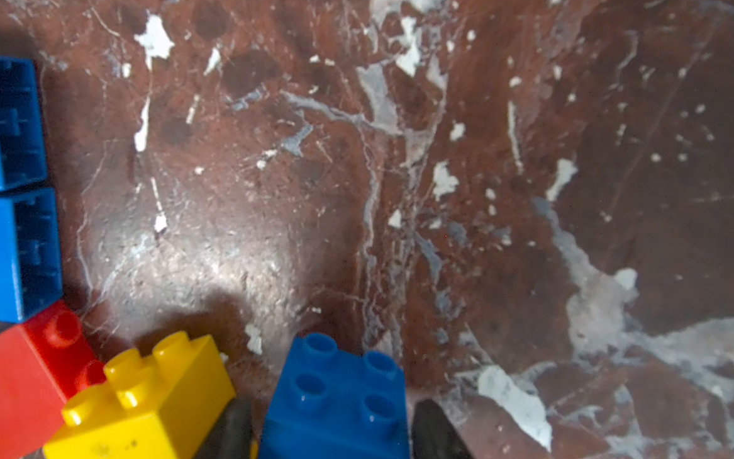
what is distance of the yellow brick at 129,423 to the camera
0.096 metres
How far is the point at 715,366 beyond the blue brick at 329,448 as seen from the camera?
0.030 metres
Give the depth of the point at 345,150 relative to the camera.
0.109 metres
